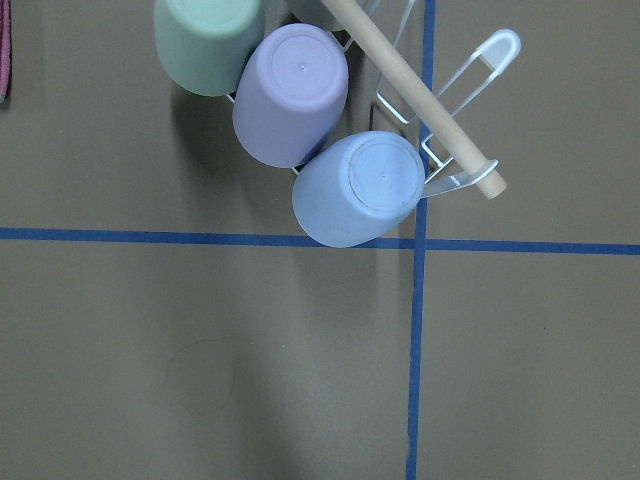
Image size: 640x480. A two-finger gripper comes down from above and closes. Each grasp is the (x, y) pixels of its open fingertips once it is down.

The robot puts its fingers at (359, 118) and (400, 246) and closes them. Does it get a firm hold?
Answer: Yes

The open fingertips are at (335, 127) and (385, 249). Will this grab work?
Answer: Yes

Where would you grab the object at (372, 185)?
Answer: [[334, 126], [375, 254]]

